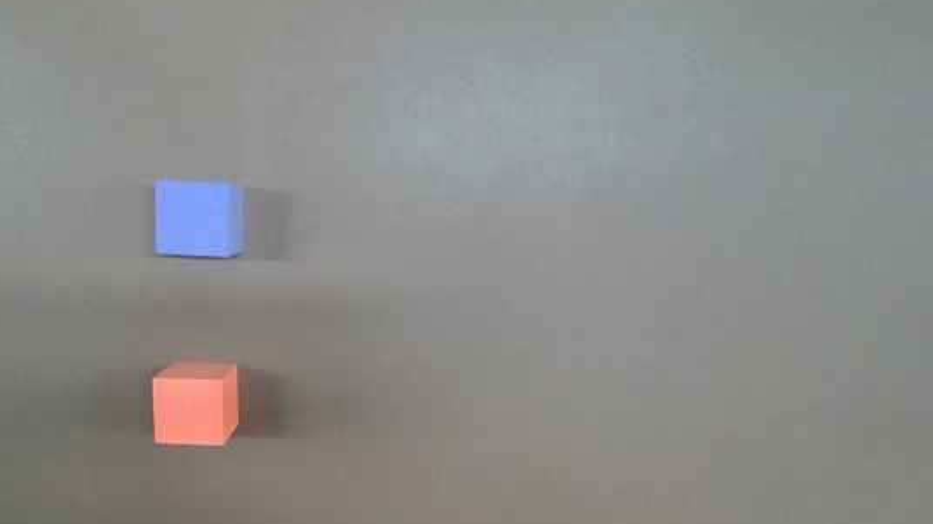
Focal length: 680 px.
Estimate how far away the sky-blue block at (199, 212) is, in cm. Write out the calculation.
Actual size: about 6.1 cm
Endpoints: (199, 181), (199, 256)
Apparent size = 256 - 181 = 75 px
Depth = focal length * actual size / apparent size = 680 * 6.1 / 75 = 55.3 cm
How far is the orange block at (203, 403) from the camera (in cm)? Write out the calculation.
Actual size: about 7.2 cm
Endpoints: (154, 403), (237, 403)
Apparent size = 237 - 154 = 83 px
Depth = focal length * actual size / apparent size = 680 * 7.2 / 83 = 59.0 cm
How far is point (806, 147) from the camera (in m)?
0.59
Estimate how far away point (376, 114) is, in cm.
59.0
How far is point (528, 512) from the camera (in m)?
0.67
